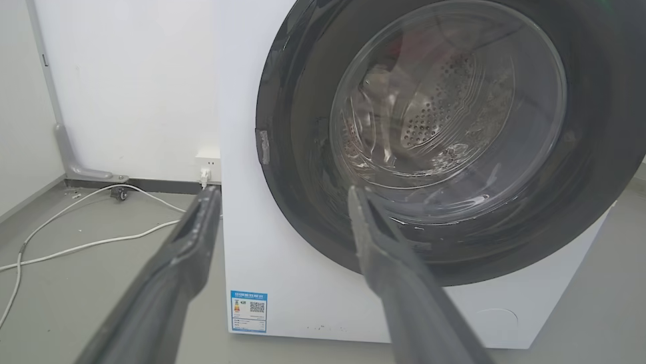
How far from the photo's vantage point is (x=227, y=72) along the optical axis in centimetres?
40.7

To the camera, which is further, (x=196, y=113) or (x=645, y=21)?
(x=196, y=113)

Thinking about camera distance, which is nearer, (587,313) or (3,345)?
(3,345)

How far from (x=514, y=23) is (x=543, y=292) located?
481 mm

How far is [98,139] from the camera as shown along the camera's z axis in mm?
1059

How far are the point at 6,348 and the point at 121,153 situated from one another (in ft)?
2.228

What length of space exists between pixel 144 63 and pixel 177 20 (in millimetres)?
172

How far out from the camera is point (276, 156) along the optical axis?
1.421ft

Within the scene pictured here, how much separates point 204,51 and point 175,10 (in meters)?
0.133

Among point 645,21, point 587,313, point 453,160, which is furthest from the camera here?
point 587,313

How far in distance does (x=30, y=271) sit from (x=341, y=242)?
33.34 inches

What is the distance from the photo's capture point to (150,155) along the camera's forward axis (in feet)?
3.622

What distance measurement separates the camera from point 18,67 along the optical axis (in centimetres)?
82.8

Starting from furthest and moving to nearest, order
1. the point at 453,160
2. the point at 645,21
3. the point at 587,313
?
the point at 587,313 → the point at 453,160 → the point at 645,21

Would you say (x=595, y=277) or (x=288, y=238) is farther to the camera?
(x=595, y=277)

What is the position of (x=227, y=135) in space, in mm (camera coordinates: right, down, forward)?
(-134, -65, 446)

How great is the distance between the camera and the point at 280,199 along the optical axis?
0.462 metres

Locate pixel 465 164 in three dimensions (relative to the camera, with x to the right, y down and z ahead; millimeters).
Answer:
(219, -28, 526)

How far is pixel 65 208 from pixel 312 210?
1024 mm

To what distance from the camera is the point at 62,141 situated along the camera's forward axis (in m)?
1.024

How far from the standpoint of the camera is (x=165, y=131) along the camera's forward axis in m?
1.062

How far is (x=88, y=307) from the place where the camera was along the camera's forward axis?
699 millimetres

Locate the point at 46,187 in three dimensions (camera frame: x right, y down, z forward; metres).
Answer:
(-0.915, 0.018, 0.985)
